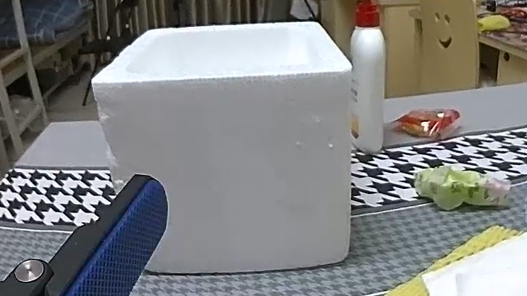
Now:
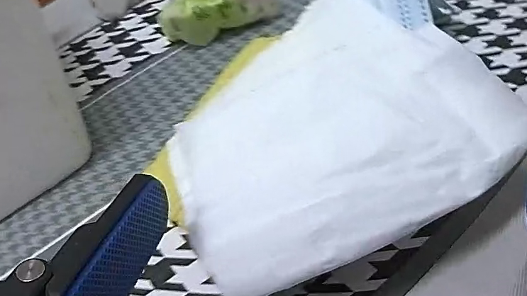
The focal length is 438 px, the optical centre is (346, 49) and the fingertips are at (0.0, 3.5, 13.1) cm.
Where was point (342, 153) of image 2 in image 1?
out of view
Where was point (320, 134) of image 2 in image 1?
out of view
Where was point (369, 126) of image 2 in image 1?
out of view
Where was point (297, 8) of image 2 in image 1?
[520, 205]
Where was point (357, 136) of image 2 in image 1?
out of view
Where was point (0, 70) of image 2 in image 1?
[322, 185]
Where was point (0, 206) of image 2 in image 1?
[259, 264]
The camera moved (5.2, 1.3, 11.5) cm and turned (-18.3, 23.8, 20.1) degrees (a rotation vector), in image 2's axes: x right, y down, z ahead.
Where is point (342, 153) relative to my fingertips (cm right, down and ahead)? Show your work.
Match in image 1: out of view, so can't triangulate
Estimated depth: about 12.4 cm
Right of the camera = (x - centre x) * depth / focal length = (342 - 346) * 12.4 / 438 = -0.1 cm
Down from the camera = (y - centre y) * depth / focal length = (153 - 49) * 12.4 / 438 = 2.9 cm
From the fingertips = (right, down, depth) - fingertips = (-0.1, 2.9, 12.4) - (0.0, 3.5, 13.1) = (-0.1, -0.6, -0.7) cm
If I closed now, would that point be between the fingertips? yes
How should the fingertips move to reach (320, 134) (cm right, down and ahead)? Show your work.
Match in image 1: out of view, so can't triangulate
Estimated depth: about 13.0 cm
Right of the camera = (x - centre x) * depth / focal length = (320 - 346) * 13.0 / 438 = -0.8 cm
Down from the camera = (y - centre y) * depth / focal length = (134 - 49) * 13.0 / 438 = 2.5 cm
From the fingertips = (right, down, depth) - fingertips = (-0.8, 2.5, 13.0) - (0.0, 3.5, 13.1) = (-0.8, -1.0, -0.1) cm
If I closed now, would that point be between the fingertips? yes
